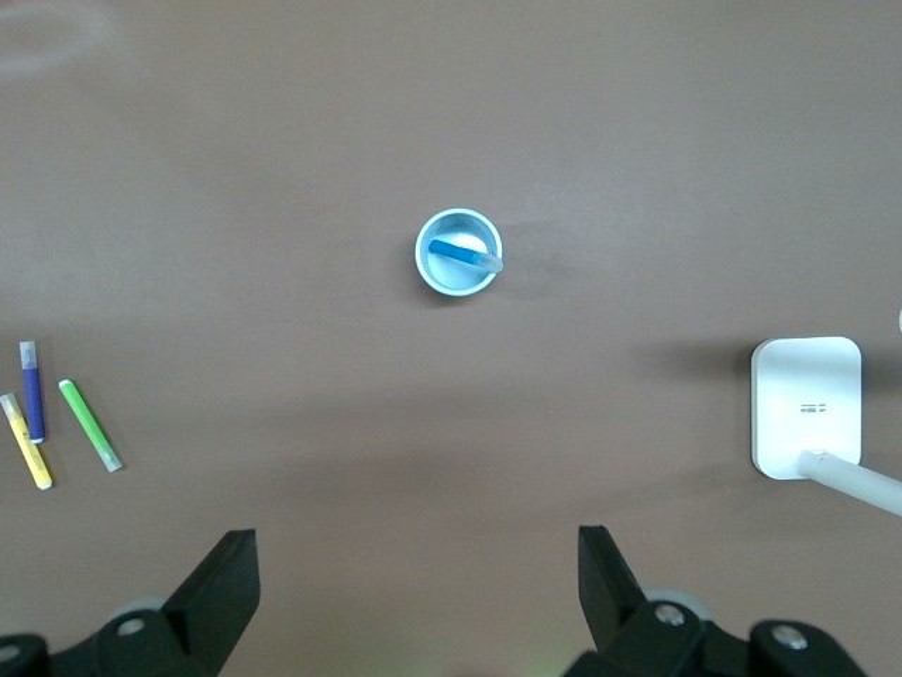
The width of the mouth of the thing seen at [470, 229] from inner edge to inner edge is 3.2 inches.
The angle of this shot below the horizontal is 84°.
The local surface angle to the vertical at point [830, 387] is 89°.
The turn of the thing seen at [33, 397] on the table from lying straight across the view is 87°.
